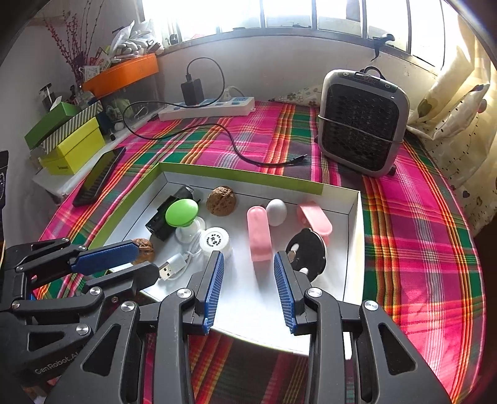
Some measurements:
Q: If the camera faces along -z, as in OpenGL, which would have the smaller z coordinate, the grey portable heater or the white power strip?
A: the white power strip
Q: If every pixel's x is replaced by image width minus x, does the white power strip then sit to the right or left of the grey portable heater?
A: right
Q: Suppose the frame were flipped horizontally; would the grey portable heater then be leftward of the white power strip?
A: yes
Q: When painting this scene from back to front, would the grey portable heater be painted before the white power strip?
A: no
